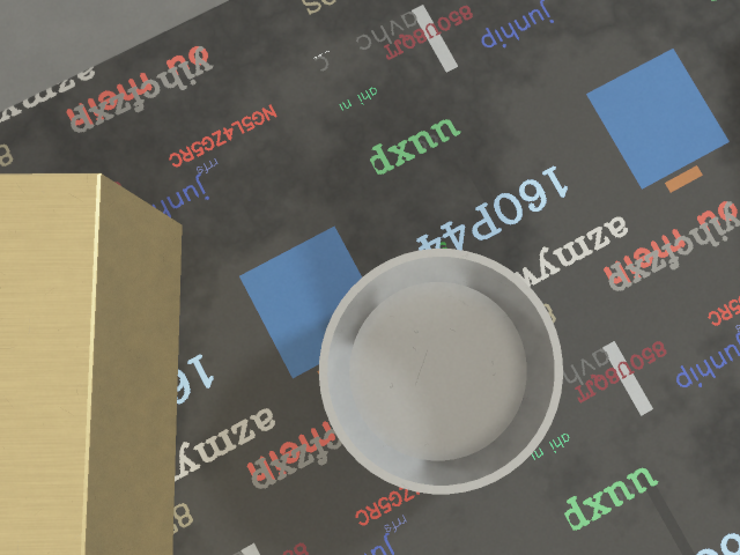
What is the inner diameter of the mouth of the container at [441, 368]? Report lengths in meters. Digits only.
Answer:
0.081
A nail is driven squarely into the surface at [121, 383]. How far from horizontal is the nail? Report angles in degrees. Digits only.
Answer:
0
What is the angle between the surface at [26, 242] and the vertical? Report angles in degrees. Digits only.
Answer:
90
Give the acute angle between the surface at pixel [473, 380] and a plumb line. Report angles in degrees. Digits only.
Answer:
90
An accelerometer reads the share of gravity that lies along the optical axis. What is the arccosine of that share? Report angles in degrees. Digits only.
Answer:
8
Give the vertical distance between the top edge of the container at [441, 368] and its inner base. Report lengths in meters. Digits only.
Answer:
0.047
